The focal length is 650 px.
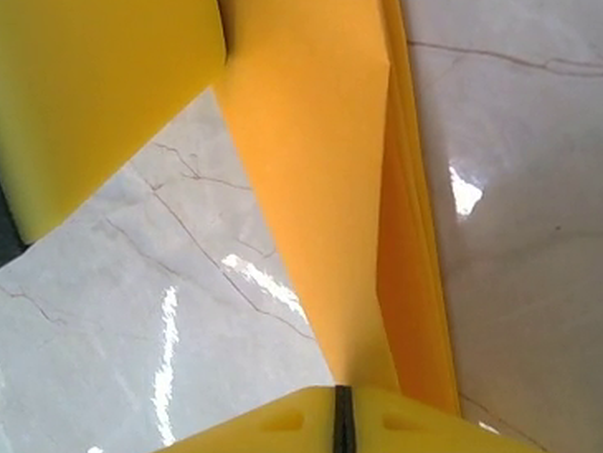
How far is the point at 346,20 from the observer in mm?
79

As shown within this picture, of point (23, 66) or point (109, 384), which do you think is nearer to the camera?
point (23, 66)

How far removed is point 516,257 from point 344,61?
3.3cm

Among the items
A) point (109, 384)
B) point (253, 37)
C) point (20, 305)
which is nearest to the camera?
point (253, 37)

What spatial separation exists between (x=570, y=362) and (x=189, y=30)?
65mm

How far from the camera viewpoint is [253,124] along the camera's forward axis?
3.83 inches

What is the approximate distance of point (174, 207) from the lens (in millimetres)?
123

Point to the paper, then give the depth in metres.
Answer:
(293, 58), 0.087 metres

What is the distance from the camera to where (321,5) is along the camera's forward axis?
0.265ft

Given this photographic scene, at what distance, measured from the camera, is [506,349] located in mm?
85

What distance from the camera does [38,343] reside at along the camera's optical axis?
19.2 centimetres

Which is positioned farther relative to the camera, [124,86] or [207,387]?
[207,387]

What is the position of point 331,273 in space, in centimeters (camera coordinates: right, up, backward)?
(0.5, -0.7, -9.8)

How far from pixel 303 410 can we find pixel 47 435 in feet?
0.532

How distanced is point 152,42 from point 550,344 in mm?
62

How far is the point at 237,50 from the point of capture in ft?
0.305

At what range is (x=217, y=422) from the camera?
142 mm

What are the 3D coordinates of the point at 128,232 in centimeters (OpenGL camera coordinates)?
(-3.6, -0.1, -13.7)
